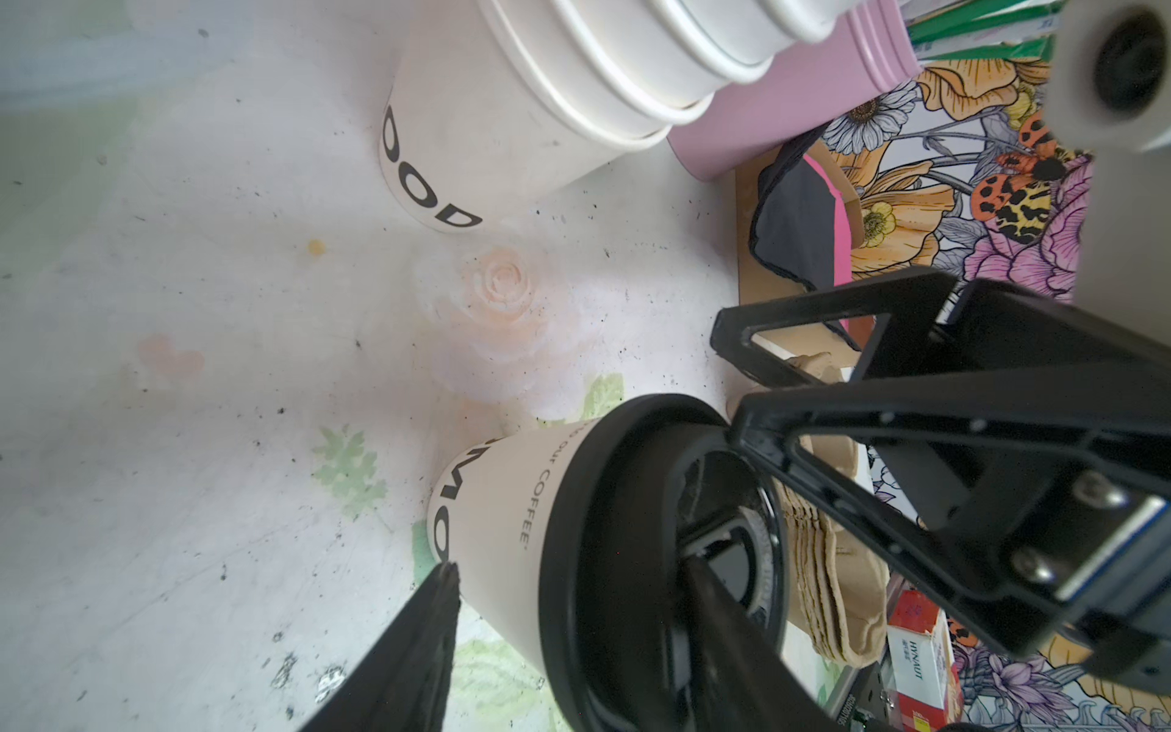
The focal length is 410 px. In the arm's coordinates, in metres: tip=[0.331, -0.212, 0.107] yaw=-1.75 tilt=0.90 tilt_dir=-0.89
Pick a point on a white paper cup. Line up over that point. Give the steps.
White paper cup: at (485, 138)
Where the gripper would land: (561, 581)
Gap right in the picture ~ -0.007 m
Gap up in the picture ~ 0.125 m
Picture right, in the arm's axes = (cos(yaw), sin(yaw)) = (cos(-1.75), sin(-1.75)) = (-0.178, -0.984)
Picture up, in the arm's axes = (-sin(yaw), cos(yaw)) = (0.984, -0.178)
Move = gap right * picture right + gap up * picture up = -0.007 * (-0.178, -0.984) + 0.125 * (0.984, -0.178) = (0.124, -0.015) m
New position = tip + move = (0.331, -0.212) + (0.124, -0.015) = (0.455, -0.227) m
Distance to move = sqrt(0.124**2 + (-0.015)**2) = 0.125 m
Lined up to begin with (within 0.02 m)? 0.125 >= 0.02, so no
